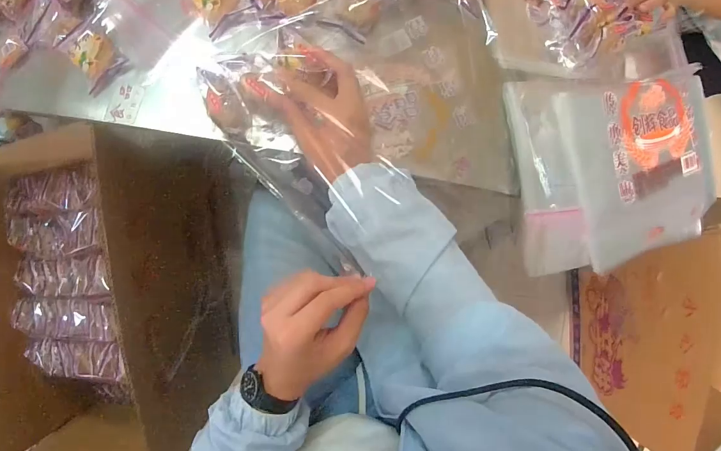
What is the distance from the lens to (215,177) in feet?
3.395

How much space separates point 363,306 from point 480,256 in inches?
35.08

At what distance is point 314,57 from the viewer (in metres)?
0.384

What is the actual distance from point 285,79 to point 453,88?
0.207 m

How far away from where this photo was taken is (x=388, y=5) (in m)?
0.453

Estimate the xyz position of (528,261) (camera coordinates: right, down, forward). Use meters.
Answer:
(0.208, 0.046, 0.453)

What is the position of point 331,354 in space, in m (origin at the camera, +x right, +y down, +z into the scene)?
(-0.021, 0.105, 0.310)

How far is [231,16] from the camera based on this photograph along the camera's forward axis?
1.421 feet

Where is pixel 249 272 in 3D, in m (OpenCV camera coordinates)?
(-0.156, 0.068, 0.542)

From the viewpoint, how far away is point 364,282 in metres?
0.310

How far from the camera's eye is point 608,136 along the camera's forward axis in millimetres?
459

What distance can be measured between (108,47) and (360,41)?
32.4cm

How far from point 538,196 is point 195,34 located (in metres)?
0.474

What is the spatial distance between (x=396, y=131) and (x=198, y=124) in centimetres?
24.3

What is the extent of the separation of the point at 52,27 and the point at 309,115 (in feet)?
1.330

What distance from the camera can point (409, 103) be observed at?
1.499 feet

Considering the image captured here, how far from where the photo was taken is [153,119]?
0.432m

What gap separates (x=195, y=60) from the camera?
0.434 m
